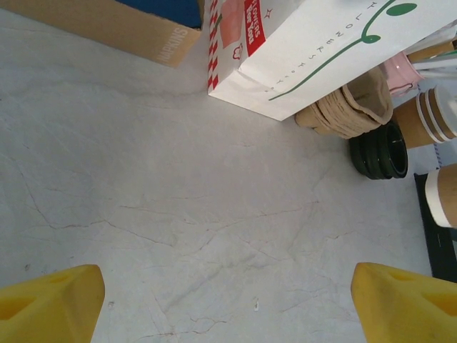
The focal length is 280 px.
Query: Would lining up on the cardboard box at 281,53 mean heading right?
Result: Yep
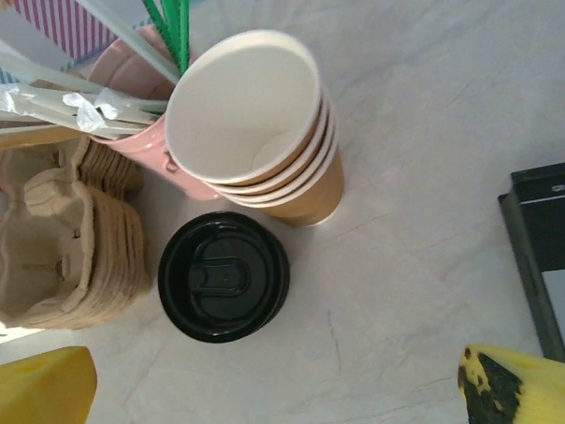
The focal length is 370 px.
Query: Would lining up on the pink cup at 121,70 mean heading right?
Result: Nope
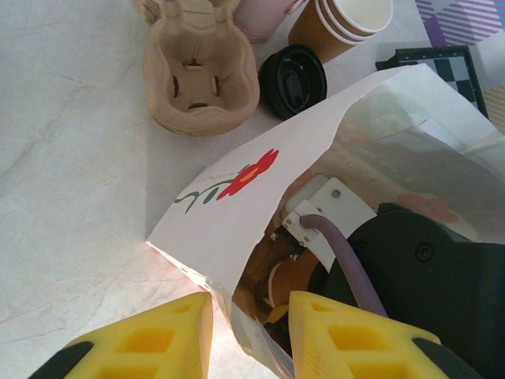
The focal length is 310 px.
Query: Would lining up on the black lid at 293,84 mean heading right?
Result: Yep
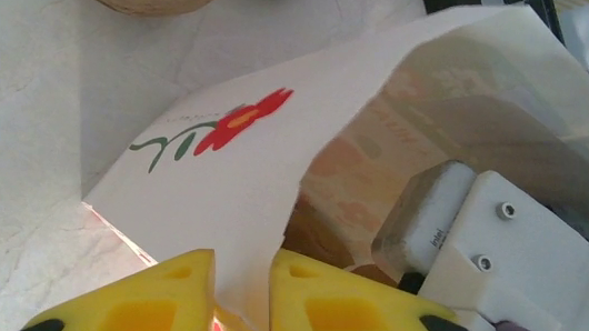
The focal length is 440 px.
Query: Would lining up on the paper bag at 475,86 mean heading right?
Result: Yep
